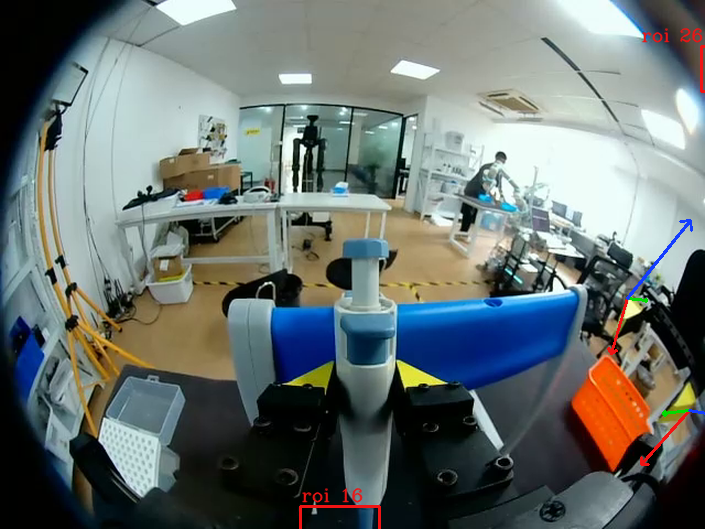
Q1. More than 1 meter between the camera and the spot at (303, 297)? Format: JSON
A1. {"answer": true}

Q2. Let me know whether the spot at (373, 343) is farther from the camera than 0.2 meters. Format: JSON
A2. {"answer": false}

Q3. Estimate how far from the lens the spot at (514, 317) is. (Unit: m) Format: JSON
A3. {"answer_m": 0.14}

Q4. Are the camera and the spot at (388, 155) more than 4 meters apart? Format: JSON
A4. {"answer": true}

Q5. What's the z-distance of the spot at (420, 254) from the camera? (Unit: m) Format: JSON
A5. {"answer_m": 2.84}

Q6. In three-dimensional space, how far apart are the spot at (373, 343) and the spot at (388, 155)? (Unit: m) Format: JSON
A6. {"answer_m": 5.96}

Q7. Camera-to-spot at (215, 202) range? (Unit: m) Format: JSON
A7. {"answer_m": 1.39}

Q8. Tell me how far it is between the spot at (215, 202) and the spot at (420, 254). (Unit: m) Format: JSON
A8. {"answer_m": 2.31}

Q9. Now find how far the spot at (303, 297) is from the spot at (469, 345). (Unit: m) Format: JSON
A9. {"answer_m": 1.80}

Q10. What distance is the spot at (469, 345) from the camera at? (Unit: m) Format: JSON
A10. {"answer_m": 0.13}

